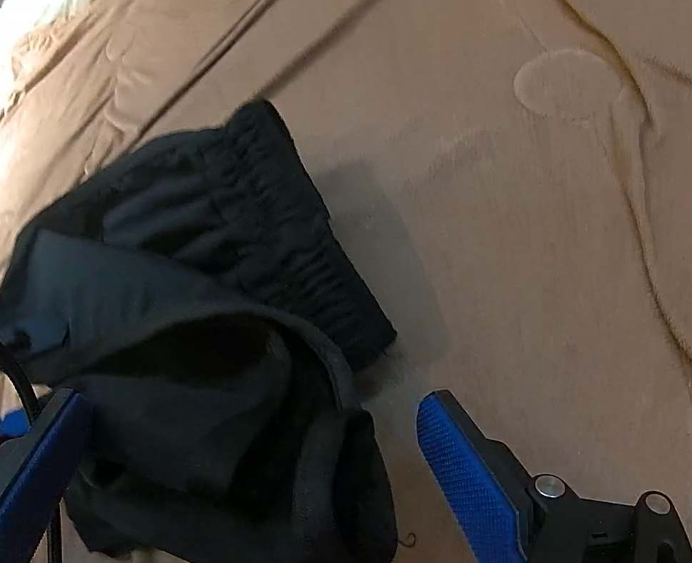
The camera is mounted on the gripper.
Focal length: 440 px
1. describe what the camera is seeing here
A crumpled black garment with an elastic waistband lies on a wrinkled tan blanket, with blue-padded gripper fingers at the bottom of the view.
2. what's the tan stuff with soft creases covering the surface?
a blanket or bed cover
3. At what distance from the camera does the spot at pixel (474,344) appear? I need it in cm.
18.4 cm
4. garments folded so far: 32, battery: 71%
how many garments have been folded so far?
32 garments
5. What is the distance between the camera and the spot at pixel (585,195)? I need it in cm.
18.8 cm
6. Now determine: the pants near (200,400) or the elastic waistband near (287,218), which is farther from the camera?
the elastic waistband
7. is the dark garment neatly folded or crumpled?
crumpled
